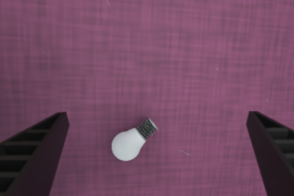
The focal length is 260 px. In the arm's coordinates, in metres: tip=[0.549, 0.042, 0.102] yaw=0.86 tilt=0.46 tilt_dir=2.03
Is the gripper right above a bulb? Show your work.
Bulb: pixel (132, 140)
Where the gripper would land: (126, 72)
Error right in the image: about 0.003 m
Error up in the image: about -0.062 m
Image right, in the arm's axes = (cos(yaw), sin(yaw)) = (cos(0.86), sin(0.86)) = (0.652, 0.758)
Image up, in the arm's axes = (-sin(yaw), cos(yaw)) = (-0.758, 0.652)
Move = error right * image right + error up * image up = 0.003 * (0.652, 0.758) + (-0.062) * (-0.758, 0.652) = (0.049, -0.038) m
Target = tip + move = (0.549, 0.042) + (0.049, -0.038) = (0.598, 0.004) m
Length of the move = sqrt(0.049^2 + (-0.038)^2) = 0.062 m
Lined up (within 0.02 m)? 0.062 >= 0.02, so no
